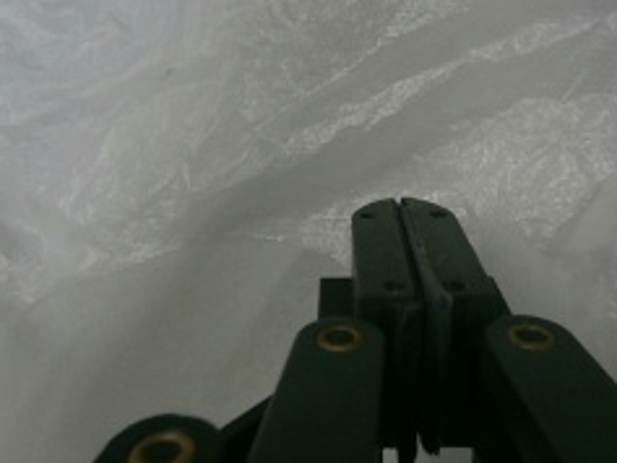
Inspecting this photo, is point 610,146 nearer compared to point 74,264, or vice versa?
point 610,146

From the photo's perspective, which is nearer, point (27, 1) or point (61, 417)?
point (61, 417)

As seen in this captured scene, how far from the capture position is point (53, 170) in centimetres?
14.1

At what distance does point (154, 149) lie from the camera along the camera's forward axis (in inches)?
5.35

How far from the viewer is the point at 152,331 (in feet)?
0.409

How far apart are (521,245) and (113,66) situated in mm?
109

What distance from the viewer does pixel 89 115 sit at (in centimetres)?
14.4

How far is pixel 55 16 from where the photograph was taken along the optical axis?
0.510ft

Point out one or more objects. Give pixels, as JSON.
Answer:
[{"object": "thin bag film", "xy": [230, 105]}]

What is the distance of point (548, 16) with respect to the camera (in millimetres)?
122

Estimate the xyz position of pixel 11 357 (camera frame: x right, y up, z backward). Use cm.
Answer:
(-6.6, -2.8, -13.2)

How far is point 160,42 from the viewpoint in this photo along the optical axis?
145mm

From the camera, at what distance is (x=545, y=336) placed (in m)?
0.066

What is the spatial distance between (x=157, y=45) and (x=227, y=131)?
33 millimetres

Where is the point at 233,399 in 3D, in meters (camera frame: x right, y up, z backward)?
(-0.013, -0.029, -0.099)

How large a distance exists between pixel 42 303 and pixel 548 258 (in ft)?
0.363

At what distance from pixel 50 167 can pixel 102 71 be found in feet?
0.091
